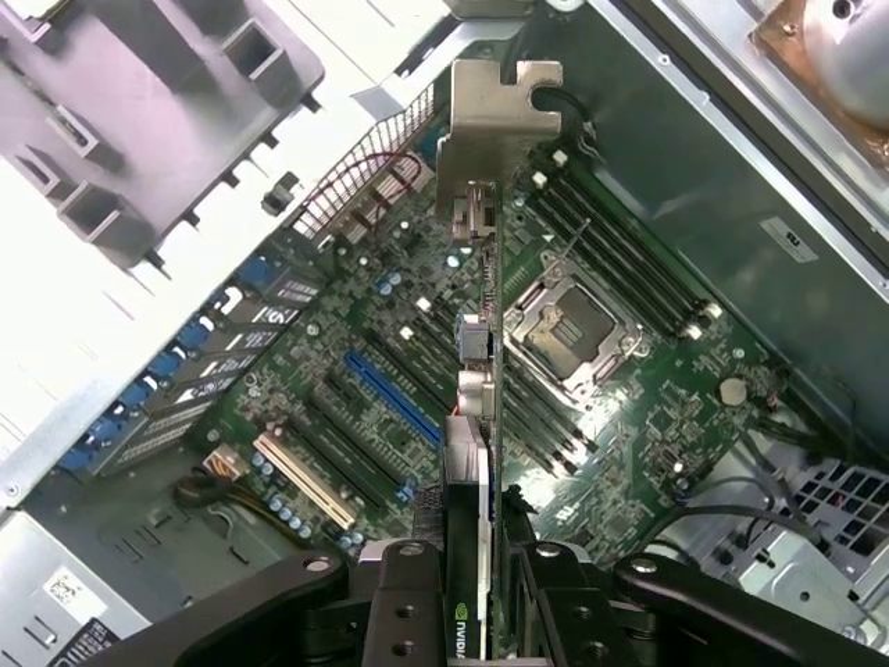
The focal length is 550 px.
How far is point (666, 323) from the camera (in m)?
0.381
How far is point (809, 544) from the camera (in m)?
0.306
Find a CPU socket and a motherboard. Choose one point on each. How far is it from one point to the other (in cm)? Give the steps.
CPU socket: at (570, 330), depth ≈ 37.9 cm
Motherboard: at (636, 381), depth ≈ 38.3 cm
Offset across the image ≈ 6.0 cm
Depth offset = 38.3 − 37.9 = 0.4 cm
Total distance = √(offset across the image² + depth offset²) = √(6.0² + 0.4²) = 6.0 cm
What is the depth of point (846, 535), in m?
0.338
